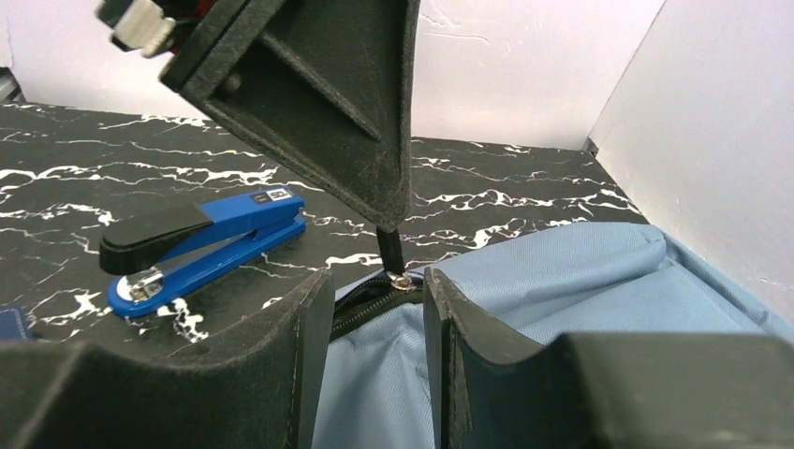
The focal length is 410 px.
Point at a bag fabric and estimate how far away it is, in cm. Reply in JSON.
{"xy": [585, 276], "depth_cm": 24.5}
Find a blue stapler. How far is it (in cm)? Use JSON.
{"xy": [255, 220], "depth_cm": 31.0}
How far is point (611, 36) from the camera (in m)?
0.521
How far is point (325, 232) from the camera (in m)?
0.362
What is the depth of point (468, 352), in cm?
6.8
